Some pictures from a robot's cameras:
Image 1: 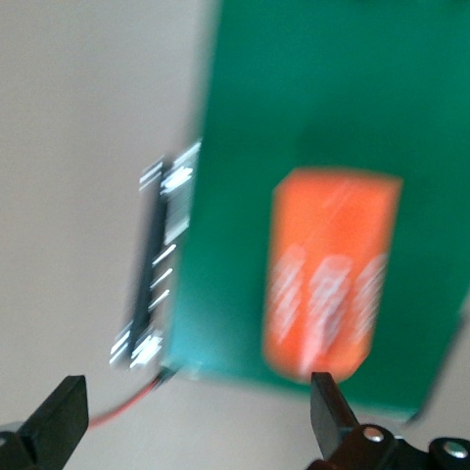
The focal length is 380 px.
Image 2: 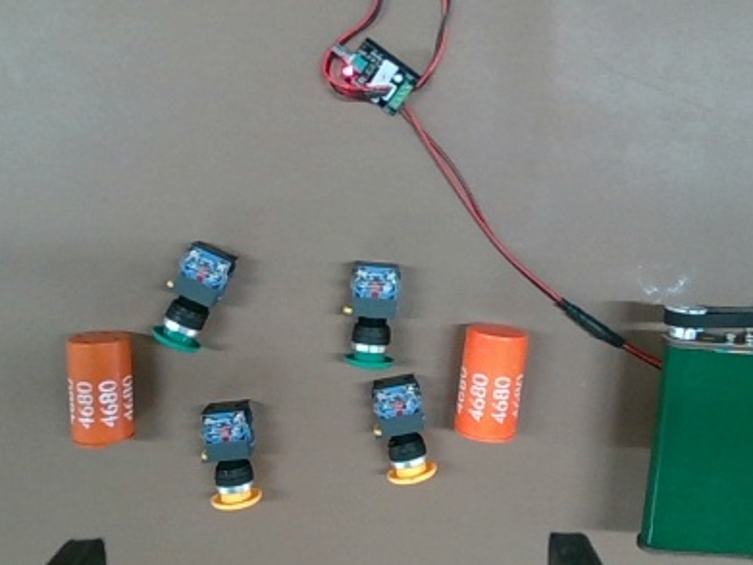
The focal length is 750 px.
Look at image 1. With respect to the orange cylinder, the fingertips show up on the left side of the frame.
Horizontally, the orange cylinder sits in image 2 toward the right.
